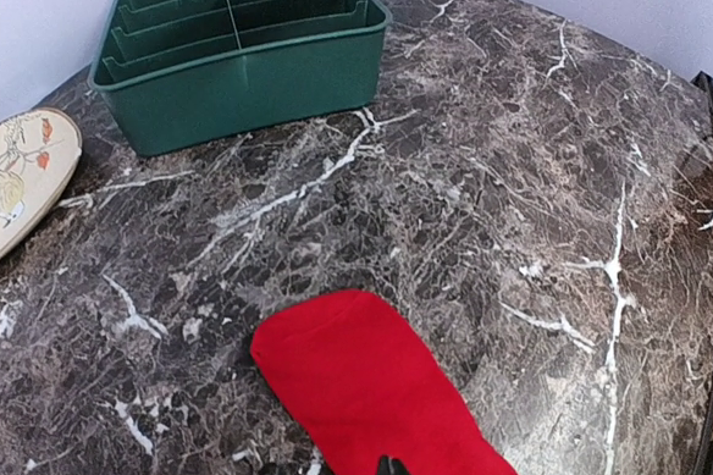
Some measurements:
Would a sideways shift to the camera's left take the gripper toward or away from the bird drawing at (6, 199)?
toward
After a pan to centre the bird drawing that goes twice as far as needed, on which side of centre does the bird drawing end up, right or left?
right
